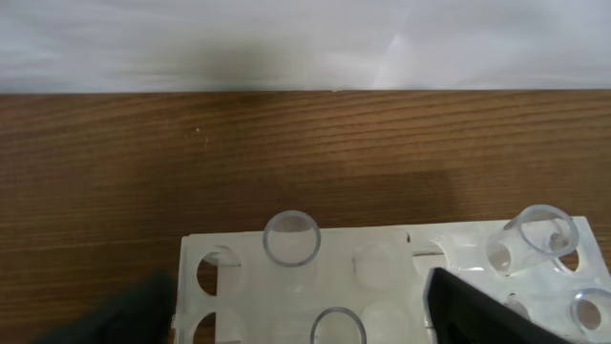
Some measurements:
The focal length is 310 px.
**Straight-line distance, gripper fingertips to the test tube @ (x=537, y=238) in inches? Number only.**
3.6

